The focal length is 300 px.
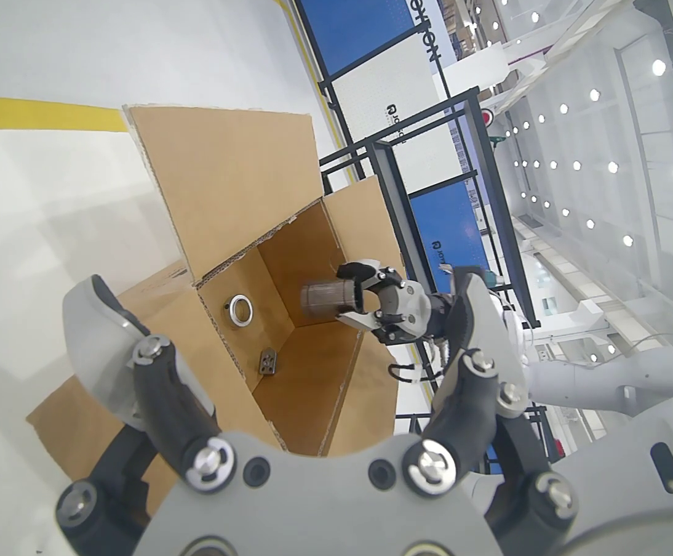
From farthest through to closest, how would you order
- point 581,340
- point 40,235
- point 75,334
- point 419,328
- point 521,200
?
1. point 521,200
2. point 581,340
3. point 419,328
4. point 40,235
5. point 75,334

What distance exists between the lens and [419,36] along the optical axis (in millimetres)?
2512

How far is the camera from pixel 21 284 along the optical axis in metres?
0.231

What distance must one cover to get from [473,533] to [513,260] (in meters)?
1.099

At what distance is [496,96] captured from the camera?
4569mm

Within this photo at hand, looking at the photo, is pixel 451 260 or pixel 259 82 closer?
pixel 259 82

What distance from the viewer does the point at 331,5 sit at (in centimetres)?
269.4

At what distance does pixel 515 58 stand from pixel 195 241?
5.338 metres

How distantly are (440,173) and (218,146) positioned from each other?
2.965m

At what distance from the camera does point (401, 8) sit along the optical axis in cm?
248.4

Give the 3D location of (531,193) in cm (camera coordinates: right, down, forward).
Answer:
(378.0, -163.2, 571.7)

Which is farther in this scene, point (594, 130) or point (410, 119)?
point (594, 130)

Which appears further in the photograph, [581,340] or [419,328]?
[581,340]

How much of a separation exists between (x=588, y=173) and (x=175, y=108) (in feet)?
20.447

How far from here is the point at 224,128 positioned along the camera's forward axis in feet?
0.756

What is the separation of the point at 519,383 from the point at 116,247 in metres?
0.383

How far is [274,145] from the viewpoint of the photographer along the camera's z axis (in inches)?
11.96

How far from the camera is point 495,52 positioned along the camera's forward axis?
3.768 m

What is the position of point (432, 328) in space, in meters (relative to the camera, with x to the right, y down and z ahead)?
(0.122, 0.064, 0.386)

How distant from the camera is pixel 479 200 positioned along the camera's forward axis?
9.137 feet

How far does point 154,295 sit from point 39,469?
0.591 feet

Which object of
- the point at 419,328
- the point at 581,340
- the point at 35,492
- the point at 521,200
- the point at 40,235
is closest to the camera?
the point at 35,492

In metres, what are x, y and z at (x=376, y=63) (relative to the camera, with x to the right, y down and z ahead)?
(0.390, -2.072, 2.731)
